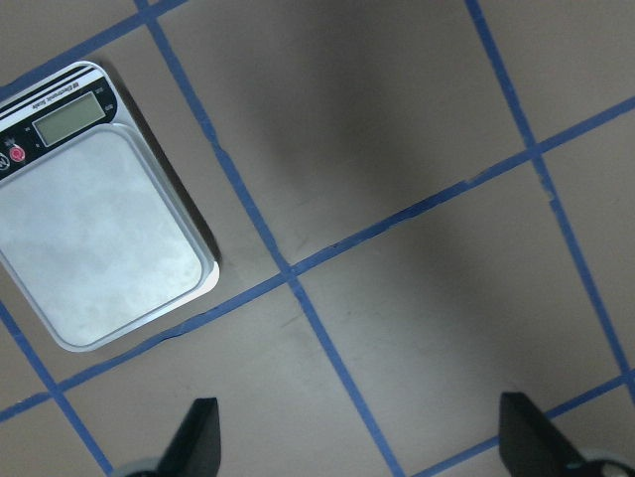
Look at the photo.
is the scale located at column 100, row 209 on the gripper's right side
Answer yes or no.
No
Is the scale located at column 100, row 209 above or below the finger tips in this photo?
In the photo, the scale located at column 100, row 209 is above the finger tips.
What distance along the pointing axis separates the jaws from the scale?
201 millimetres along the approach axis.
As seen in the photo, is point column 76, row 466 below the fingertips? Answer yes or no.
Yes.
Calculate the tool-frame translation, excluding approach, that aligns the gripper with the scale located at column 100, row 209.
Move the gripper 183 millimetres left and 59 millimetres up.
